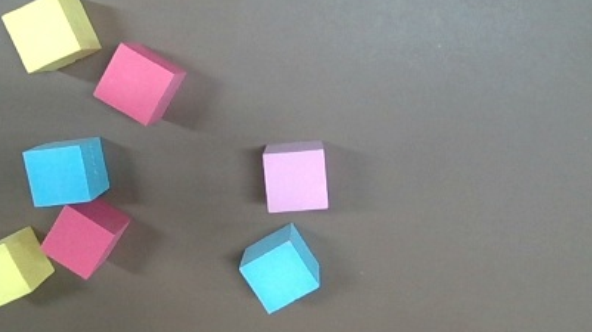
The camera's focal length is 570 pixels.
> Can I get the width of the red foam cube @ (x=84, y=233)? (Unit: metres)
0.064 m
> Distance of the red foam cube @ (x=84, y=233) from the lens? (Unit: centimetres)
58.7 cm
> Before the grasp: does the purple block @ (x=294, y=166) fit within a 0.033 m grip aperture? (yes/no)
No
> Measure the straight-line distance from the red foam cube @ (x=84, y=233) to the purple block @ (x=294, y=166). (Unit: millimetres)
228 mm
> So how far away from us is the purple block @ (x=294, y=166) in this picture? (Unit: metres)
0.555 m
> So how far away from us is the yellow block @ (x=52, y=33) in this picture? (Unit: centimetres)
54.9 cm
